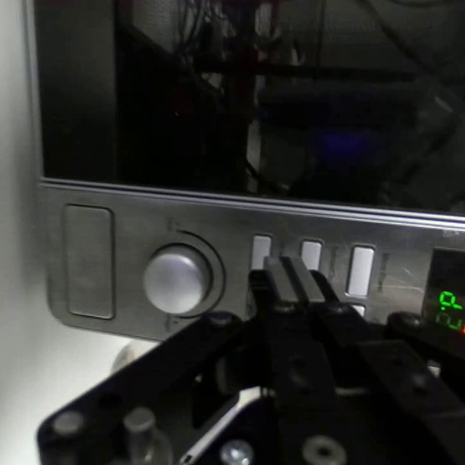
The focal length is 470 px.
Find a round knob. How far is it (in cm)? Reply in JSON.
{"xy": [177, 272], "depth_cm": 22.0}
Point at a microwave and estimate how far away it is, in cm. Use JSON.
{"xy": [373, 137], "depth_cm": 19.5}
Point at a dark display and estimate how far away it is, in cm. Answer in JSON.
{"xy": [462, 270], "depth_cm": 20.0}
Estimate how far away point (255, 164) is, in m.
0.209
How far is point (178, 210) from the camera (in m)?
0.223
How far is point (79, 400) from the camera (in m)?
0.092
